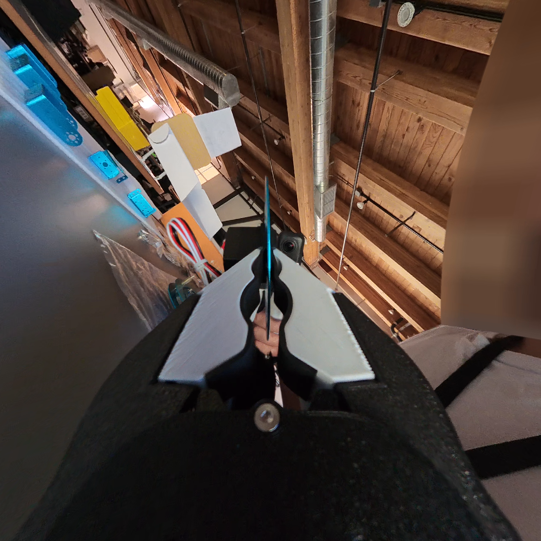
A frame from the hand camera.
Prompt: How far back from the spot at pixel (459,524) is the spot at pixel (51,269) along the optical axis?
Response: 0.121 m

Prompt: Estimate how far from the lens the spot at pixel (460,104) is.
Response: 1.908 m

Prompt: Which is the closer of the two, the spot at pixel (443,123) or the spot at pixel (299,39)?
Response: the spot at pixel (443,123)

